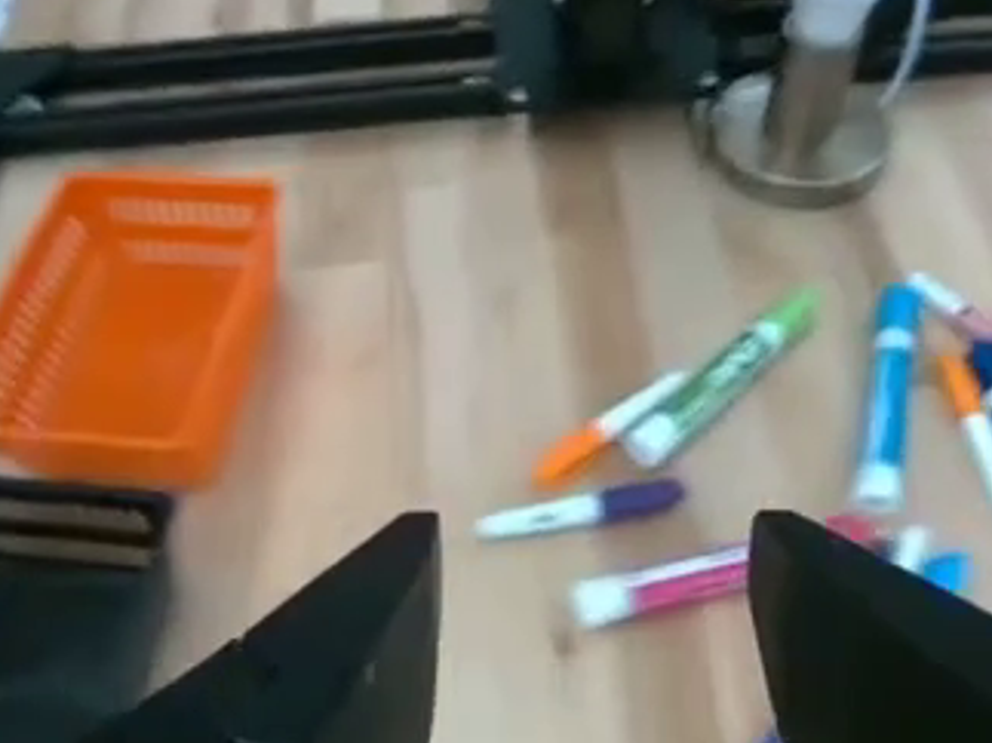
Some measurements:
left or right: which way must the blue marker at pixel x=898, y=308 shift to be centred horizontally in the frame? left
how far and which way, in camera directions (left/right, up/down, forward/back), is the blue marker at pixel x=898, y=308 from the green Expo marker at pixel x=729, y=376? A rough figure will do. right 0.08 metres / up 0.03 metres / forward 0.02 metres
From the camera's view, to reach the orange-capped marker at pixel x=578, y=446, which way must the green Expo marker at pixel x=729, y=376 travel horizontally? left
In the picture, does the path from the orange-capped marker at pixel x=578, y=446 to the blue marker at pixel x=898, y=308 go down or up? up
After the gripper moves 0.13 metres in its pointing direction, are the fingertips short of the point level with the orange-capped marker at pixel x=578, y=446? yes
